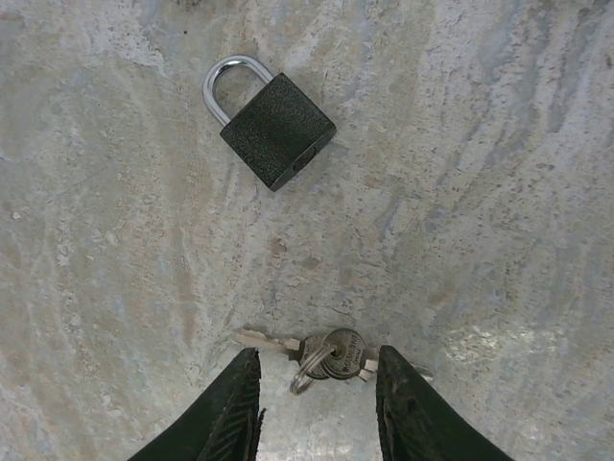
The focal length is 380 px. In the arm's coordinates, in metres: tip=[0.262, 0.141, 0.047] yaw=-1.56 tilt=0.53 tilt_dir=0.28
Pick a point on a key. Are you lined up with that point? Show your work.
Key: pixel (326, 353)
Where the gripper would land: (335, 333)
Error right in the image ≈ -0.003 m
Error up in the image ≈ -0.007 m
Image right, in the arm's axes = (cos(yaw), sin(yaw)) = (cos(-1.56), sin(-1.56)) = (0.011, -1.000)
Image up, in the arm's axes = (-sin(yaw), cos(yaw)) = (1.000, 0.011)
Move = error right × image right + error up × image up = -0.003 × (0.011, -1.000) + (-0.007) × (1.000, 0.011) = (-0.007, 0.003) m
Target = tip + move = (0.262, 0.141) + (-0.007, 0.003) = (0.255, 0.144) m
Distance to move = √((-0.007)² + 0.003²) = 0.008 m
Lined up (within 0.02 m)? 0.008 < 0.02, so yes
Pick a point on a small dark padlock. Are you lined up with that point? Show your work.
Small dark padlock: pixel (273, 130)
Where the gripper would land: (335, 333)
Error right in the image ≈ -0.019 m
Error up in the image ≈ 0.071 m
Image right, in the arm's axes = (cos(yaw), sin(yaw)) = (cos(-1.56), sin(-1.56)) = (0.011, -1.000)
Image up, in the arm's axes = (-sin(yaw), cos(yaw)) = (1.000, 0.011)
Move = error right × image right + error up × image up = -0.019 × (0.011, -1.000) + 0.071 × (1.000, 0.011) = (0.071, 0.020) m
Target = tip + move = (0.262, 0.141) + (0.071, 0.020) = (0.333, 0.161) m
Distance to move = √(0.071² + 0.020²) = 0.074 m
Lined up (within 0.02 m)? 0.074 ≥ 0.02, so no
